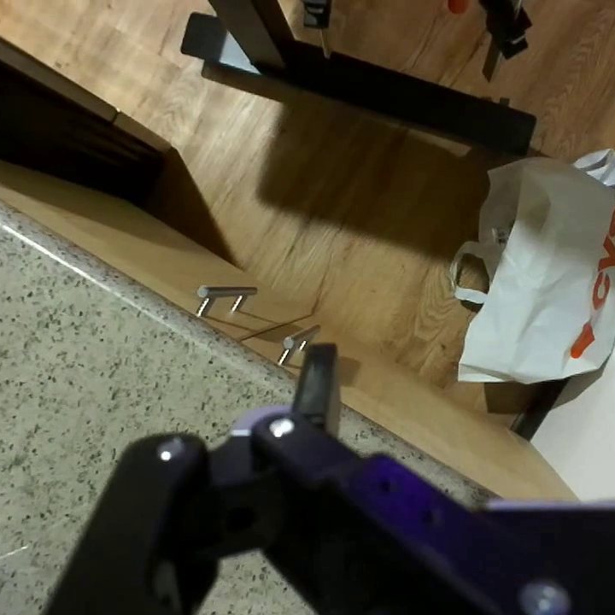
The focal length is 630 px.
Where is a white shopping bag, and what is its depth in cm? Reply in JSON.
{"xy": [549, 289], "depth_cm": 94.0}
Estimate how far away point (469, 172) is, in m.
1.206
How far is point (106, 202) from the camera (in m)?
0.981
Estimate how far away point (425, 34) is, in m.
1.174
